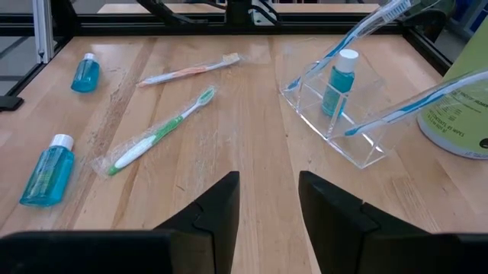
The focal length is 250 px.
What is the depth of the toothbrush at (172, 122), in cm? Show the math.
True size ≈ 18.4 cm
Endpoints: (108, 173), (214, 90)
Apparent size = √((214 − 108)² + (173 − 90)²) = 135 px
Distance = focal length × true size ÷ apparent size = 250 × 18.4 ÷ 135 = 34.1 cm
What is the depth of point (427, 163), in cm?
30.5
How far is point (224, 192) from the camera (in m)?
0.081
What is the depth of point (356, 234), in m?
0.061
